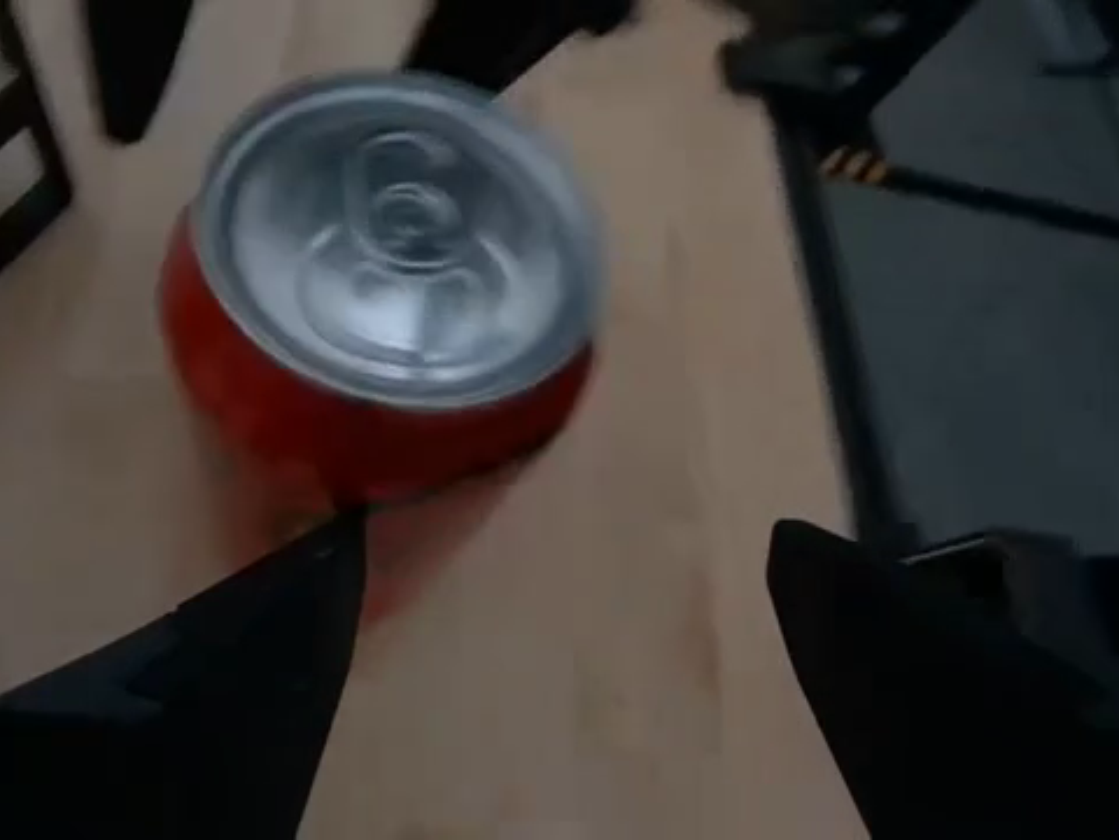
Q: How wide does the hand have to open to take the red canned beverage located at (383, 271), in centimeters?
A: 6.4
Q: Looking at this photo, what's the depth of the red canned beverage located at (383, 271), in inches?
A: 4.0
